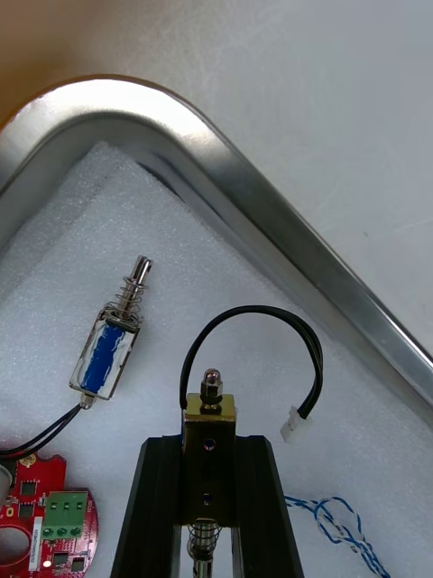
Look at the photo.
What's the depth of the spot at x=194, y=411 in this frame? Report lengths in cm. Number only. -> 9.8
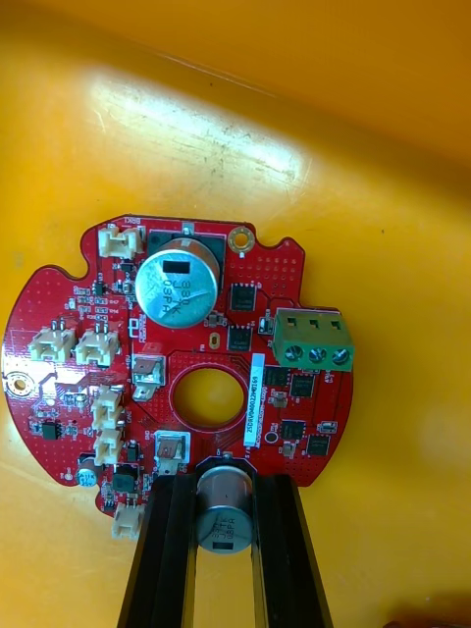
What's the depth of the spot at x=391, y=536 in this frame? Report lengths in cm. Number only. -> 11.0
